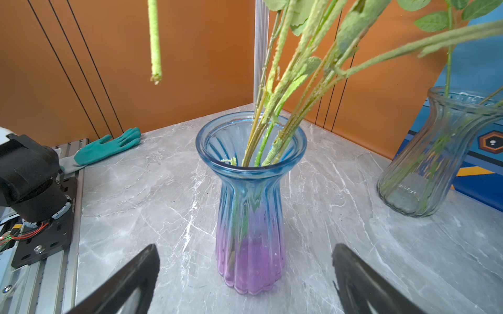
Query: Say the depth of the vase at [250, 238].
(A) 4.6 centimeters (B) 19.4 centimeters (C) 9.4 centimeters (D) 39.9 centimeters
Result: B
